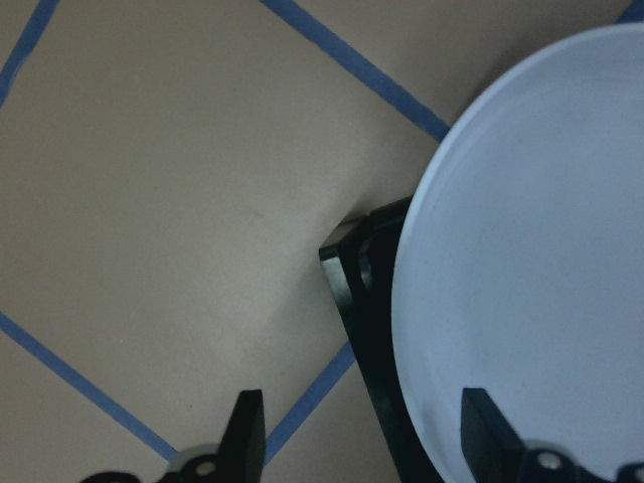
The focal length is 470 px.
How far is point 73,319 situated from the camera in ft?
0.871

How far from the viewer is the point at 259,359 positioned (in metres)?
0.256

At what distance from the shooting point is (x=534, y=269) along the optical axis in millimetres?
226

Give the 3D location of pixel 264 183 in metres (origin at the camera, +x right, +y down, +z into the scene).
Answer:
(-0.031, -0.031, 0.239)

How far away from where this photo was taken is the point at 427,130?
225 mm

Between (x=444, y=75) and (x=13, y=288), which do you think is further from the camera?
(x=13, y=288)

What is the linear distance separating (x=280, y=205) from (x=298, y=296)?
0.049 meters

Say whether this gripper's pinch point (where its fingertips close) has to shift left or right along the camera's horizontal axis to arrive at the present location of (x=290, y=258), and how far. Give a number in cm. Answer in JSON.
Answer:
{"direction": "left", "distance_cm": 3.0}

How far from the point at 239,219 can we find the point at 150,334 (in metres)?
0.085

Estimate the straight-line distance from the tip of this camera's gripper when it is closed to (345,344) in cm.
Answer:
8.8

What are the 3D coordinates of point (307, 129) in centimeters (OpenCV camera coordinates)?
(-0.9, -5.7, 23.2)

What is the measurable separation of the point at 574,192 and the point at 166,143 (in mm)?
201

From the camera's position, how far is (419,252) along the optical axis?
0.203 metres

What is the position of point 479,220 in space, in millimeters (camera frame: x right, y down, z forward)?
(71, -10, 214)

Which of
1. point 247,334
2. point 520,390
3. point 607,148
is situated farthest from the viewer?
point 247,334

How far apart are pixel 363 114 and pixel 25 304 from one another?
21.9cm

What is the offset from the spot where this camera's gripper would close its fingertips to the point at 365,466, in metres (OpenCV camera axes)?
(0.010, 0.067, 0.100)

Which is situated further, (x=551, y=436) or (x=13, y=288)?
(x=13, y=288)

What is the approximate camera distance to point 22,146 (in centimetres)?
25.2

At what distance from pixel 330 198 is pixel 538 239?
4.04 inches

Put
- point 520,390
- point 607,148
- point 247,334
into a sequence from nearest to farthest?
point 607,148
point 520,390
point 247,334

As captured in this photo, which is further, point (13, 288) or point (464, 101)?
point (13, 288)

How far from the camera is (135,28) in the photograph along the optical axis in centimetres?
23.4

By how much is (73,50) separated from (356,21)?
14.5 cm

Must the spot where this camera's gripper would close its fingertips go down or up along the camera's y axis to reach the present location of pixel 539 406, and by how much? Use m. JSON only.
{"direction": "down", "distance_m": 0.023}

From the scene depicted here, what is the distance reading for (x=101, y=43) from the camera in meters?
0.237

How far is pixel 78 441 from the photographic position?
27.9 centimetres
